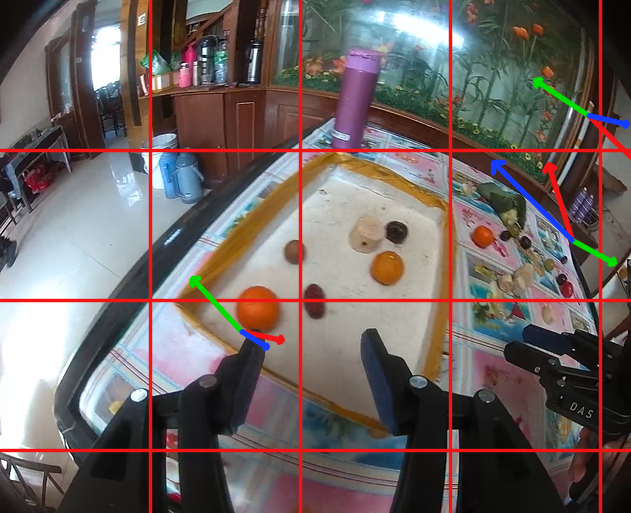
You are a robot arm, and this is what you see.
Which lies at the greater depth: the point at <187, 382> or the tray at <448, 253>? the tray at <448, 253>
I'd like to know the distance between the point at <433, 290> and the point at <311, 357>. 14.7 cm
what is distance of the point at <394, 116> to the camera 100.3 cm
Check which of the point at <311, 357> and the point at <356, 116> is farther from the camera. the point at <356, 116>
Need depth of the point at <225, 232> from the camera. 24.9 cm
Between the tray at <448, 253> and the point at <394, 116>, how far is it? 112.3 cm
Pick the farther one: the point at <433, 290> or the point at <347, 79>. the point at <347, 79>
